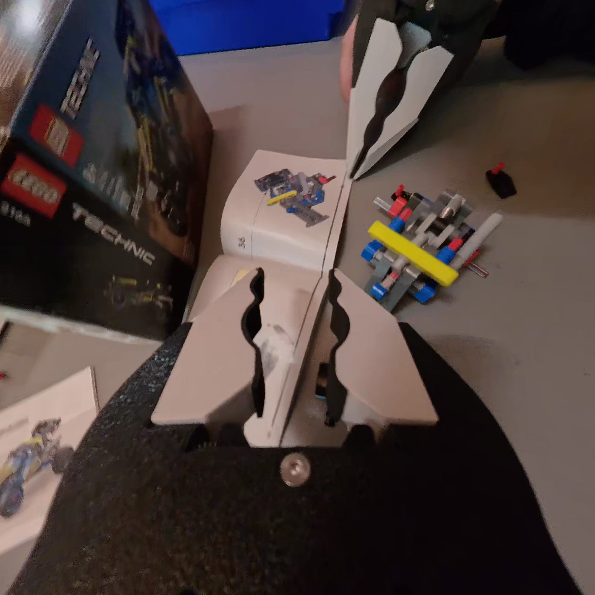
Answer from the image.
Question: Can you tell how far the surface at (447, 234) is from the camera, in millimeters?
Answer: About 143 millimeters.

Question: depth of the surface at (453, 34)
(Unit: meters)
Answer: About 0.176 meters.

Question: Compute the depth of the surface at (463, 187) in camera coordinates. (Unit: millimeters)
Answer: About 215 millimeters.

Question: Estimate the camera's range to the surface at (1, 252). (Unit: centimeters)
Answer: About 10.3 centimeters.

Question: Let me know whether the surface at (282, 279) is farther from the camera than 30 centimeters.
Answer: No.

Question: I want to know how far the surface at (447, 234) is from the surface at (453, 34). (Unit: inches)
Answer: About 6.1 inches.

